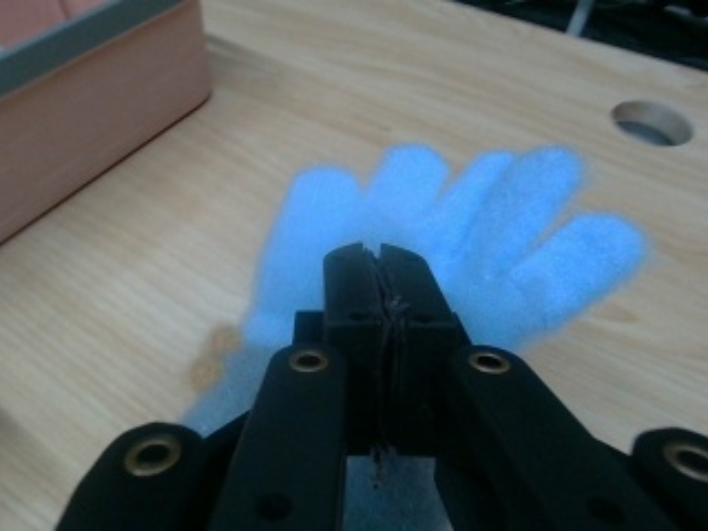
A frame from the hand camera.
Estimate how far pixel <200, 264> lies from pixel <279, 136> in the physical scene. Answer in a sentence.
I'd say 11.0 cm.
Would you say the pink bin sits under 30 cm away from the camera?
yes
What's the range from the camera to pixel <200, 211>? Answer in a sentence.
The camera is 26.5 cm from pixel <200, 211>.
